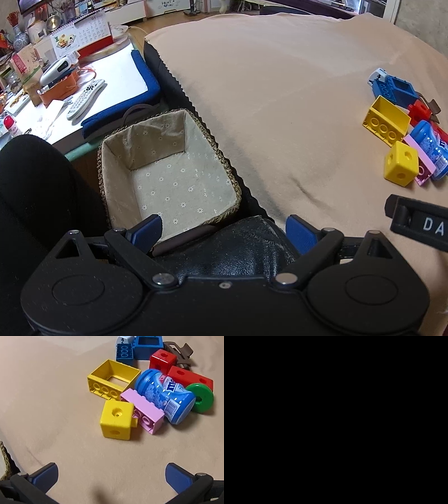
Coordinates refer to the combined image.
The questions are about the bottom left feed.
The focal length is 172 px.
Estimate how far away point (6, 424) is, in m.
0.267
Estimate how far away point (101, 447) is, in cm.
22.3
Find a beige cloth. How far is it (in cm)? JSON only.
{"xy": [53, 367], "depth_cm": 32.6}
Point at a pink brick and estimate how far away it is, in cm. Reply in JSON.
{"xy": [143, 412], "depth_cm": 20.9}
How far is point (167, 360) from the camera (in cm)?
26.4
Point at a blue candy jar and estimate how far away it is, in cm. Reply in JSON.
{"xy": [164, 396], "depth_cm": 20.7}
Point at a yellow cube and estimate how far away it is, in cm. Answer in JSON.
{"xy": [117, 421], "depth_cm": 20.0}
